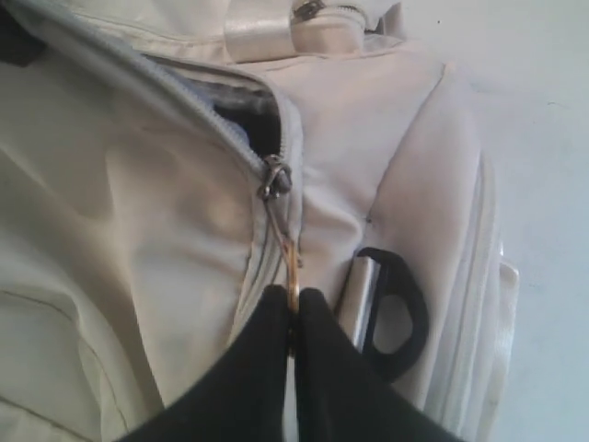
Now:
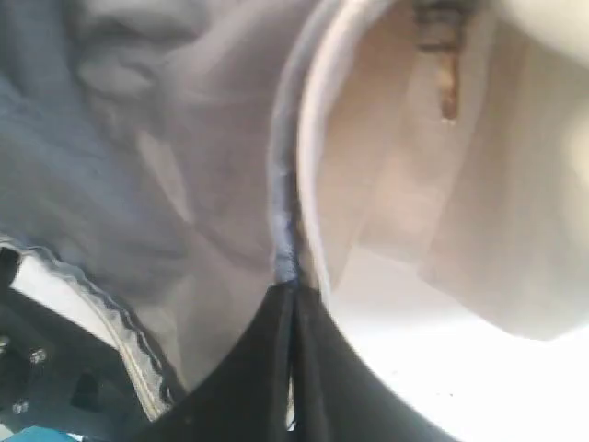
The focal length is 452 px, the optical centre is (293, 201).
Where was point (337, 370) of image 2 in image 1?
on the gripper
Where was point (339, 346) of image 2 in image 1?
on the gripper
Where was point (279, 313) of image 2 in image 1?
on the gripper
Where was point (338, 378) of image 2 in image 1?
on the gripper
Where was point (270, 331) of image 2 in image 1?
on the gripper
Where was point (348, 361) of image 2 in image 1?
on the gripper
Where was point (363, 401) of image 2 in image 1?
on the gripper
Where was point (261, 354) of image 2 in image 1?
on the gripper
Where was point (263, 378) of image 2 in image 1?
on the gripper
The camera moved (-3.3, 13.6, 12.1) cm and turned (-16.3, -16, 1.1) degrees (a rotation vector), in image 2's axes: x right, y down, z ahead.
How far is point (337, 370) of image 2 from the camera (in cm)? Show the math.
Same point in image 1: it moves with the camera, so can't triangulate
Depth by eye ≈ 7.9 cm
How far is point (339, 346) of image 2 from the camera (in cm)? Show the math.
Same point in image 1: it moves with the camera, so can't triangulate
Depth by eye ≈ 8.7 cm
